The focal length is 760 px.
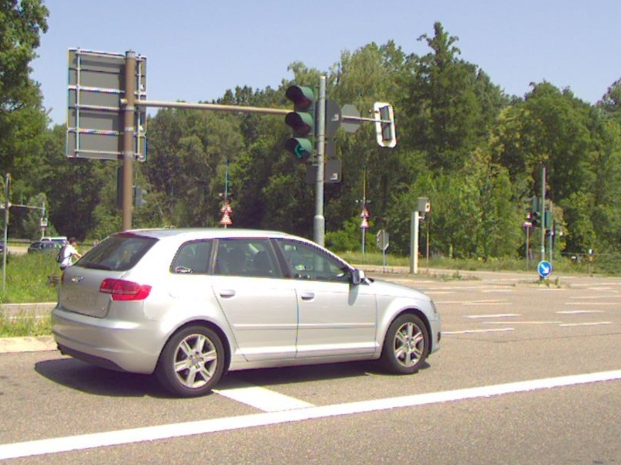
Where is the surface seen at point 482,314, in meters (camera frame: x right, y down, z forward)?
(3.02, 1.43, 14.57)

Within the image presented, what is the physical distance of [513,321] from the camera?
43.6ft

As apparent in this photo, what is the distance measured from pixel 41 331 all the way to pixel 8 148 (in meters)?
30.0

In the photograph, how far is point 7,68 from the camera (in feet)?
95.8

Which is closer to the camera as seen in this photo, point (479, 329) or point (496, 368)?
point (496, 368)

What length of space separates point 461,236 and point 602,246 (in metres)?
31.5

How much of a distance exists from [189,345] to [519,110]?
8259cm

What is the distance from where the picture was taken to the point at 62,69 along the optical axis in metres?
20.1

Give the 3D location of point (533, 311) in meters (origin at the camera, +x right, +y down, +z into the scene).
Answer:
(4.13, 1.45, 15.56)

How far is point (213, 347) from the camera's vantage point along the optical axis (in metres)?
6.71

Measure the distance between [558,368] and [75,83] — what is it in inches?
619

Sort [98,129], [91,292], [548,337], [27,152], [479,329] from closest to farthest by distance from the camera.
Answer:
[91,292], [548,337], [479,329], [98,129], [27,152]

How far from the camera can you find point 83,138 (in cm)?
2054

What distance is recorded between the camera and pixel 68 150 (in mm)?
20170

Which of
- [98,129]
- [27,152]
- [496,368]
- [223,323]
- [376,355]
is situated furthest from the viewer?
[27,152]

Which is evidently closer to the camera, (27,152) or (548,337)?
(548,337)

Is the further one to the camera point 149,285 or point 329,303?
point 329,303

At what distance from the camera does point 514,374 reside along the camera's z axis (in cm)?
804

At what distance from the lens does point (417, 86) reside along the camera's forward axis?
260 ft

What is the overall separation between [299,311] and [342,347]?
2.14 ft

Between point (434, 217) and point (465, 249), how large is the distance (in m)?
3.19

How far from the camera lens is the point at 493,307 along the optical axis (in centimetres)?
1670

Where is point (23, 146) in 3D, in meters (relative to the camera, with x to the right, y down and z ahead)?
(-13.04, -3.78, 33.05)
